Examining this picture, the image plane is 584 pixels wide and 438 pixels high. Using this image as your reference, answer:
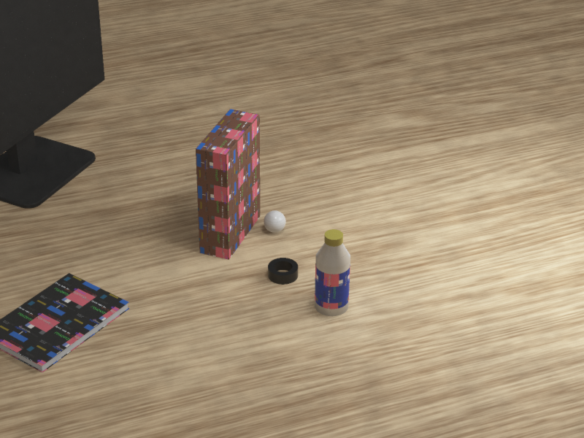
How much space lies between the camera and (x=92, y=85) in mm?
2519

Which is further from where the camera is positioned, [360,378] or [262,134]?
[262,134]

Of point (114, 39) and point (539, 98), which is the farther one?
point (114, 39)

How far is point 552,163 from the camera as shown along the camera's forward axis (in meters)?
2.461

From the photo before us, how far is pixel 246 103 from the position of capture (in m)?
2.657

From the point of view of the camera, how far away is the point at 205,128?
8.414 ft

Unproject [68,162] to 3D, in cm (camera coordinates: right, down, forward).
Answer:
(-43.6, -11.0, 243.0)

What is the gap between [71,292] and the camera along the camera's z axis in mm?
2077

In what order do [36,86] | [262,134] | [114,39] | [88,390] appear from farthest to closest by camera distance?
[114,39] → [262,134] → [36,86] → [88,390]

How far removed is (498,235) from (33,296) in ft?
2.713

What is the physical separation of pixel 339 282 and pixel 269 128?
0.636 m

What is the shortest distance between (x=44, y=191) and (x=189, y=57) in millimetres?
630

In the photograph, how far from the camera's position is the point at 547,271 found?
2163 millimetres

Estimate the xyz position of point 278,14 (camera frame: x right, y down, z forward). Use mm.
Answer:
(-33, -495, 3030)

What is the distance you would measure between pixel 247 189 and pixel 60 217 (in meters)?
0.361

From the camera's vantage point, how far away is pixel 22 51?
7.485 ft

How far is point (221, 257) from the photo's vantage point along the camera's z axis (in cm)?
218.4
